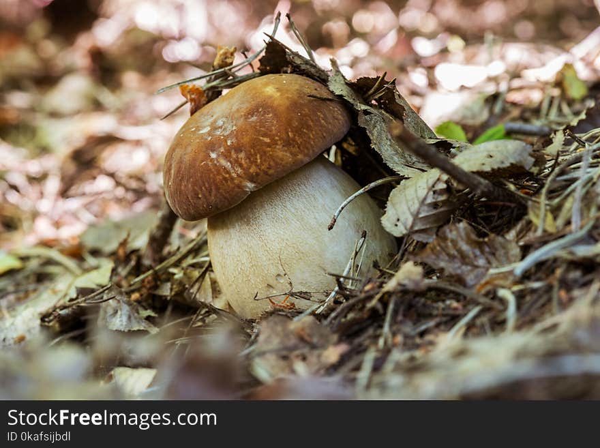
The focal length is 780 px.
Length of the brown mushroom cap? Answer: about 84 mm
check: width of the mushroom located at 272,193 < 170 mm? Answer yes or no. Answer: yes
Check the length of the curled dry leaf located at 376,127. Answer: about 64 mm
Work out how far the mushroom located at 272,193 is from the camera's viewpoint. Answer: about 358 mm
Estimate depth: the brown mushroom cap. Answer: about 332 mm
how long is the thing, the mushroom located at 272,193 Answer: about 104 mm
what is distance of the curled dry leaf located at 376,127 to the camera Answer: about 358 mm
